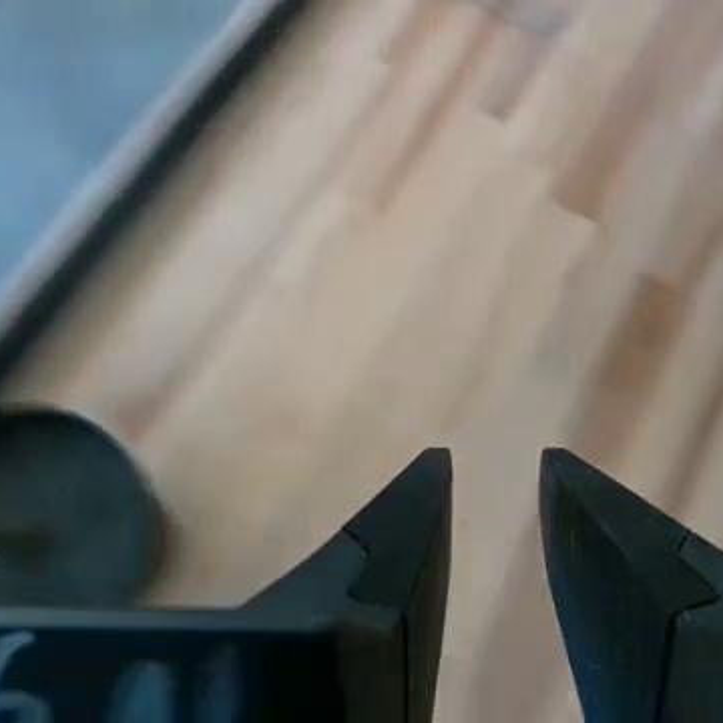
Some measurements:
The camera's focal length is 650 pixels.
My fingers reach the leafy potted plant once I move 0.212 meters to the left, 0.115 meters down and 0.161 meters forward.
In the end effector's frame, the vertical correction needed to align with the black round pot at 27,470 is 0.097 meters down.
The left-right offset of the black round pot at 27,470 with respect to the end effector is 0.211 meters to the left.
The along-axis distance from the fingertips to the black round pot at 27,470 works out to 0.177 meters.
